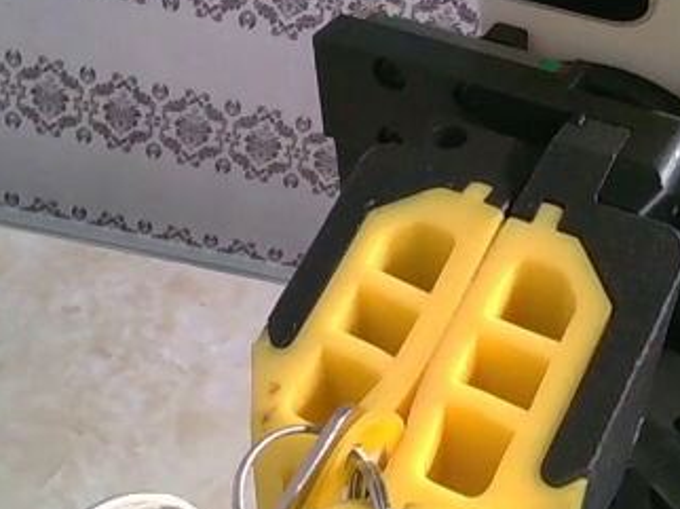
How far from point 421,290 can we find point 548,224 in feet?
0.075

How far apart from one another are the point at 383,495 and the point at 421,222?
0.046m

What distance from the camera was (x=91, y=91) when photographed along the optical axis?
69.3cm

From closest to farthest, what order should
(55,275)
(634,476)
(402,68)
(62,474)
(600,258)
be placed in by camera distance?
(600,258) → (402,68) → (634,476) → (62,474) → (55,275)

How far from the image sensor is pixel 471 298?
0.117m

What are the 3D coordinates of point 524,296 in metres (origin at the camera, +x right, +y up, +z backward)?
(0.027, -0.006, -0.120)

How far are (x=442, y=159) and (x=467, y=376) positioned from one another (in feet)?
0.118

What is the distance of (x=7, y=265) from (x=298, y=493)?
0.580 meters

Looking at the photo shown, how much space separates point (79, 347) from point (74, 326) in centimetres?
2.1

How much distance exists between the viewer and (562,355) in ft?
0.361

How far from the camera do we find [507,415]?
0.109 m

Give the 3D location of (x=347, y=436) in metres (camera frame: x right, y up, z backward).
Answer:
(0.001, -0.022, -0.103)

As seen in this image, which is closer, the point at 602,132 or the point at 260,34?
the point at 602,132

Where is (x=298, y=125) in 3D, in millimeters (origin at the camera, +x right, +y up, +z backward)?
(-33, 108, -697)

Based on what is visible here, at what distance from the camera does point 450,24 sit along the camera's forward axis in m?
0.642

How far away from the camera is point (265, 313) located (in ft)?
2.109

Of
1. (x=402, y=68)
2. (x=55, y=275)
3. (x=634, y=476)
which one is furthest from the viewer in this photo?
(x=55, y=275)

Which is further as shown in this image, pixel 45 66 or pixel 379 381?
pixel 45 66

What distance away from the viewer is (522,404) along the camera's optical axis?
0.375 ft

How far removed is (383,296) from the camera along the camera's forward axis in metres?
0.122

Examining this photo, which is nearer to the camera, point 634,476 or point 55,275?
point 634,476

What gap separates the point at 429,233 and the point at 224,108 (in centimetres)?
59.0

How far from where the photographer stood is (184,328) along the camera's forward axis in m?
0.611
